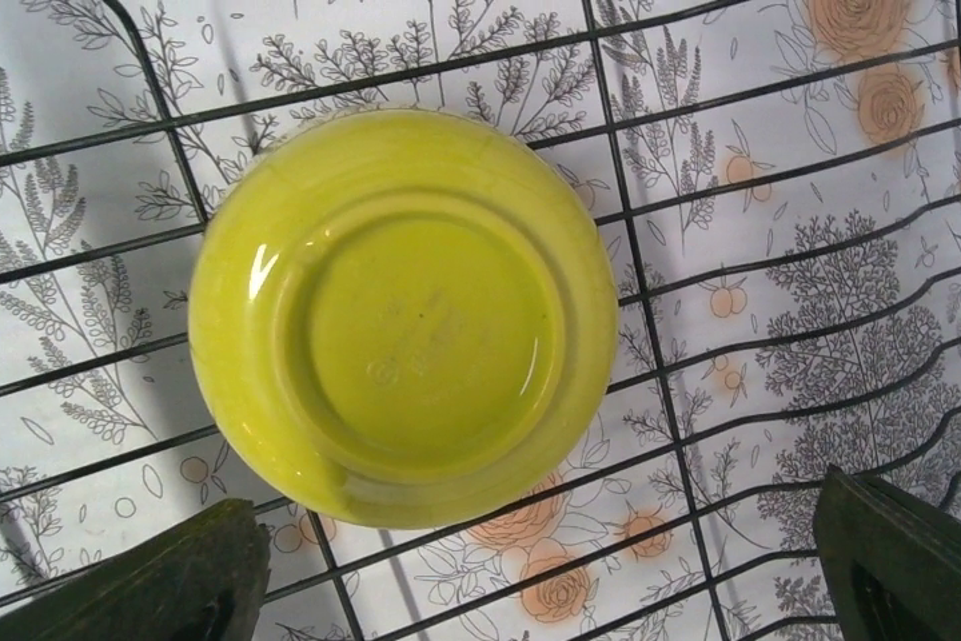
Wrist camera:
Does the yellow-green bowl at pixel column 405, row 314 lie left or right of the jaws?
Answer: left
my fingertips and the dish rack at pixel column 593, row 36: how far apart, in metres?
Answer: 0.161
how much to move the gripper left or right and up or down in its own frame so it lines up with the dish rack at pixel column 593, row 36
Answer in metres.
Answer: 0.016 right; 0.077 up
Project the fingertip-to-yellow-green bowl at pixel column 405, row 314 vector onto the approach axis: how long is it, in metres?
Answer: 0.033
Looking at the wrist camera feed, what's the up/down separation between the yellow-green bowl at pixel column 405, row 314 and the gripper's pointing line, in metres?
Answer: 0.024 up
